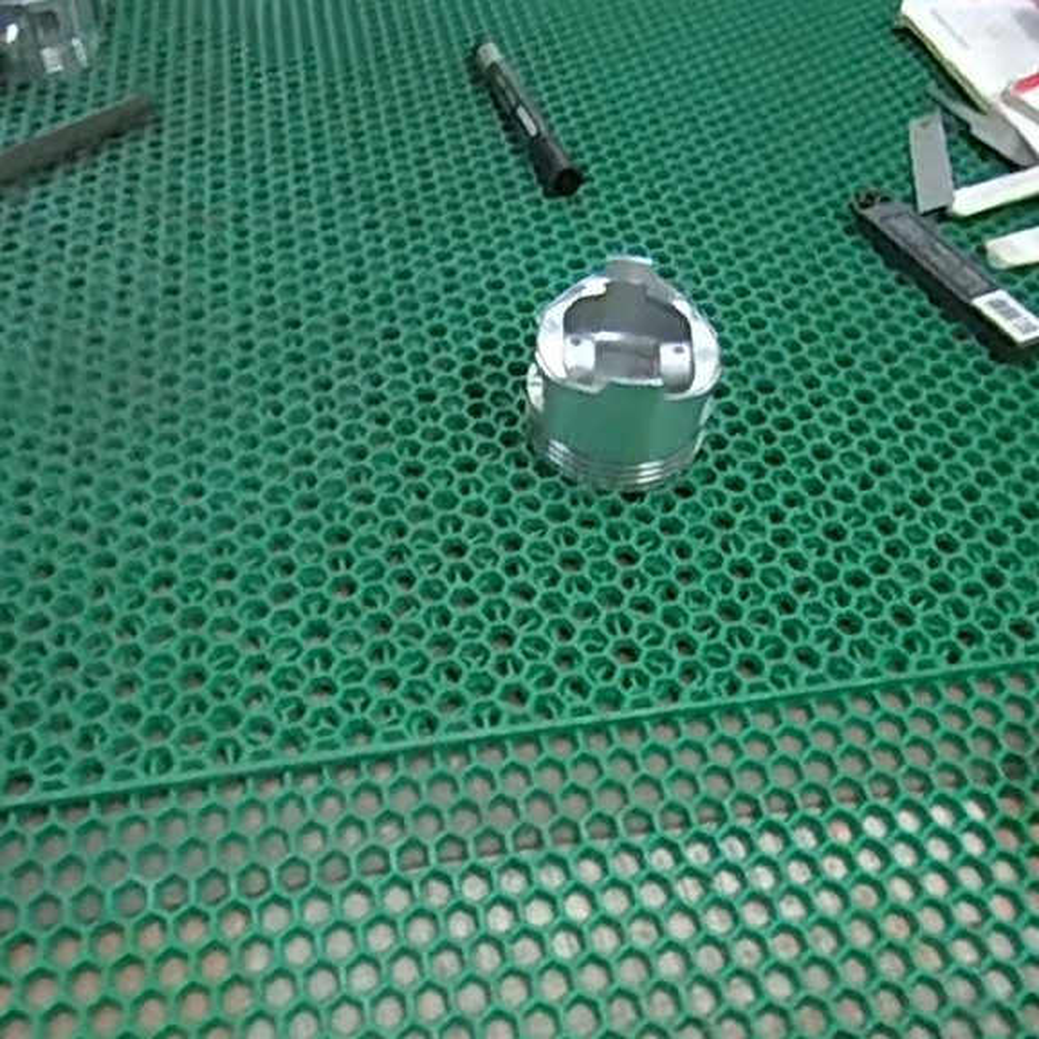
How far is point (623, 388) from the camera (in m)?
0.400
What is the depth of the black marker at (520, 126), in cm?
59.0
